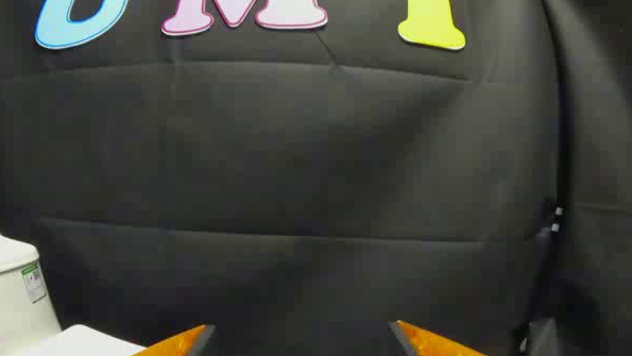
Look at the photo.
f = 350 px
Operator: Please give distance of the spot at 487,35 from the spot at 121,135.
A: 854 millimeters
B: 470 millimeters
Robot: A
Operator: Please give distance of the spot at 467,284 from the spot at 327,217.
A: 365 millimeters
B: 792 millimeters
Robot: A
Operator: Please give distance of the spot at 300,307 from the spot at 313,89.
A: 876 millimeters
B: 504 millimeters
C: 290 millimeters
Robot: B
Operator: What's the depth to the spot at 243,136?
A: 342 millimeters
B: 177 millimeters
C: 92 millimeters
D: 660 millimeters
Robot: D
